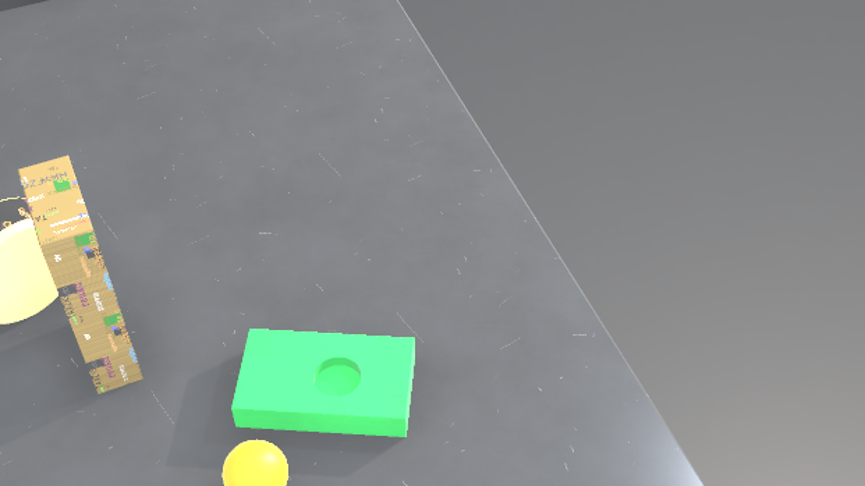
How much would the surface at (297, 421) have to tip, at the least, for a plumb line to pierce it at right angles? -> 90 degrees
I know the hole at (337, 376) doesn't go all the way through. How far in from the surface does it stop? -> 0.9 centimeters
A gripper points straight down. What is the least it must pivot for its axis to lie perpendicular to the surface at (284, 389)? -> 0 degrees
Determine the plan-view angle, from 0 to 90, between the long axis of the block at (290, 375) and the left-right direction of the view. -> 4 degrees
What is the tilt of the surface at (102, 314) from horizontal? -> 90 degrees
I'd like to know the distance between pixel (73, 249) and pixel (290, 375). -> 16.3 centimeters
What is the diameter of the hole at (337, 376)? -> 3.1 centimeters
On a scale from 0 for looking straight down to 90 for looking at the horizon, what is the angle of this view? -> 42 degrees
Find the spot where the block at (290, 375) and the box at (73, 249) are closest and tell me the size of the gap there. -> 6.9 centimeters
